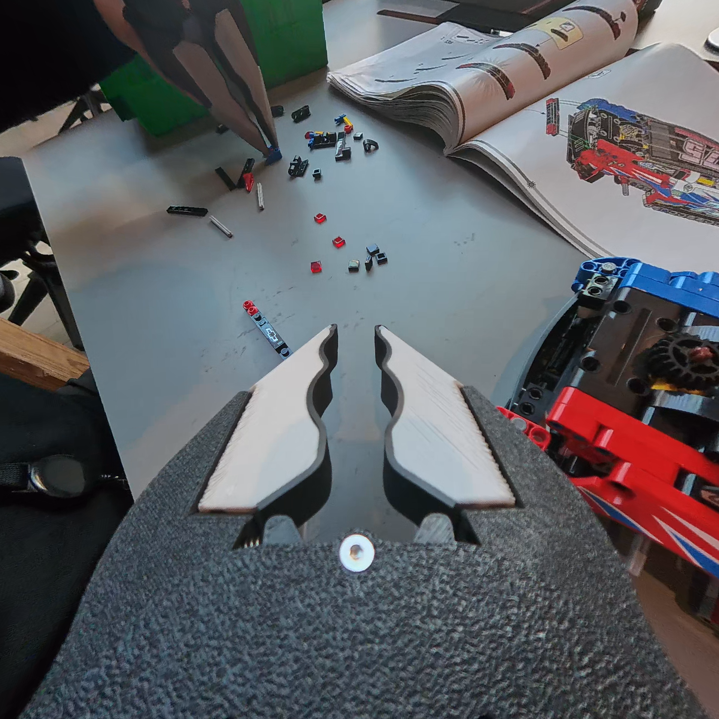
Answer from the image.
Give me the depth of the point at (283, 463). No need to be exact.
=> 7 cm
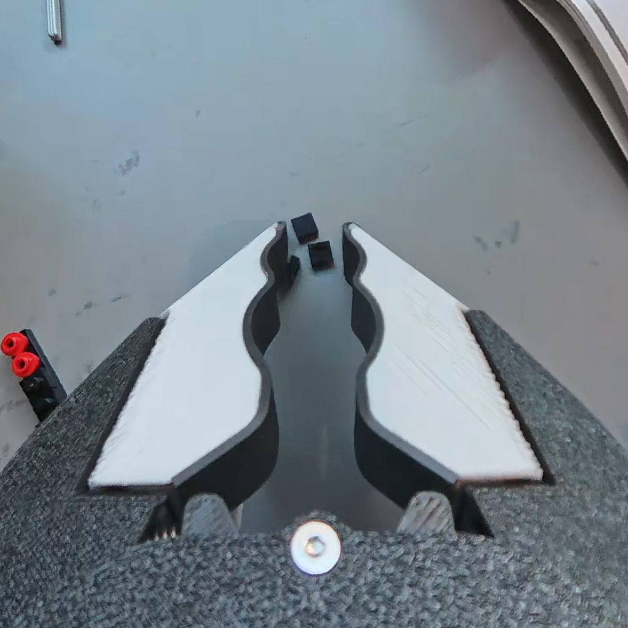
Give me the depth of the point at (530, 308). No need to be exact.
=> 15 cm
